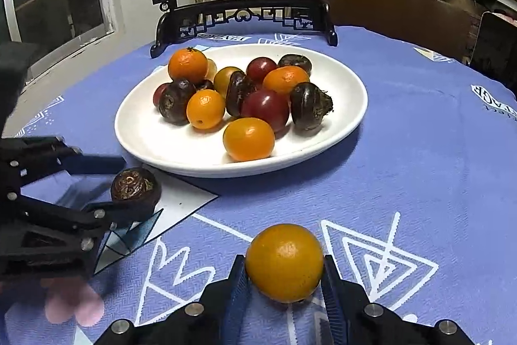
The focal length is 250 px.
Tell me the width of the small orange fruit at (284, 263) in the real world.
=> Around 3.5 cm across.
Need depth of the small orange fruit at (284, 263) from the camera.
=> 10.2 cm.
